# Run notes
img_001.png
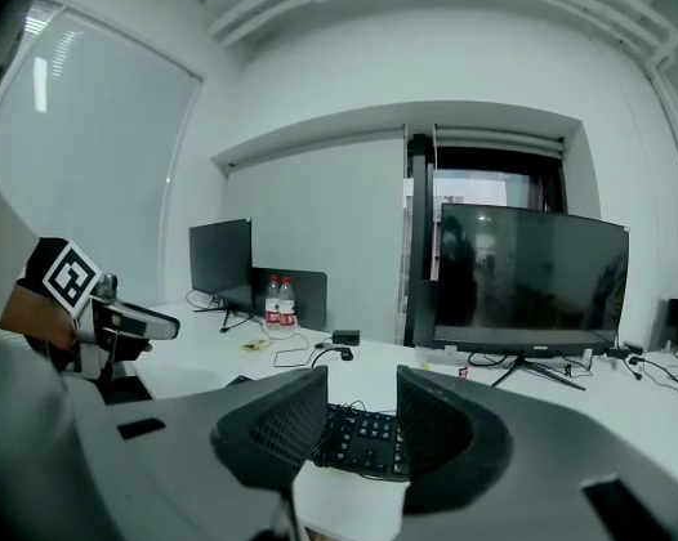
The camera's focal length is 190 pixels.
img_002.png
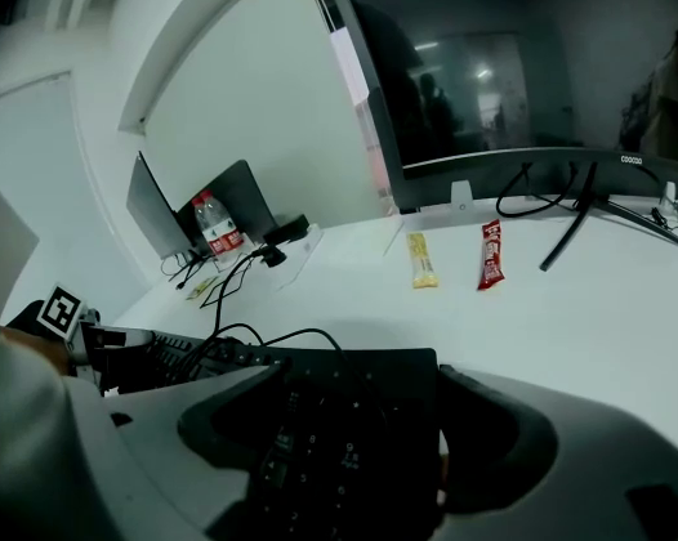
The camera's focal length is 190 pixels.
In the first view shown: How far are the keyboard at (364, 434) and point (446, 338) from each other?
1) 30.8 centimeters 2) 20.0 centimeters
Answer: 1)
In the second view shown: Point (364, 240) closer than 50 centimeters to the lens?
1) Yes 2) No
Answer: 1)
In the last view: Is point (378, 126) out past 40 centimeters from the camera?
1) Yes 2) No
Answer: 2)
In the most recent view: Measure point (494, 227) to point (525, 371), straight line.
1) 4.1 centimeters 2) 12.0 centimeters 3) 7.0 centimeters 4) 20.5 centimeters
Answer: 4)
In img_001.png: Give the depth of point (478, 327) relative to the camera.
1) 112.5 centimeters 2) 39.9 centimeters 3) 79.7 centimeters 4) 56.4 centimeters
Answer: 2)
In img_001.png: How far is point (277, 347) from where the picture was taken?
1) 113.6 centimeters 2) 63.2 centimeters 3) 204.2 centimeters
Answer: 2)
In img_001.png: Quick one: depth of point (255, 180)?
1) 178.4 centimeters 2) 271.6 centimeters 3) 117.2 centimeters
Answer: 3)
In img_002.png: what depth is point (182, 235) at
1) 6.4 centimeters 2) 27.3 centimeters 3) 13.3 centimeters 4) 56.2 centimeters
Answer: 4)
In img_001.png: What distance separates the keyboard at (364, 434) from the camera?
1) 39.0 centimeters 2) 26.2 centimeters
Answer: 2)
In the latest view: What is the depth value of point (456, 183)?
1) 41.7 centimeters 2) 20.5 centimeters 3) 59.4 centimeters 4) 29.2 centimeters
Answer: 4)
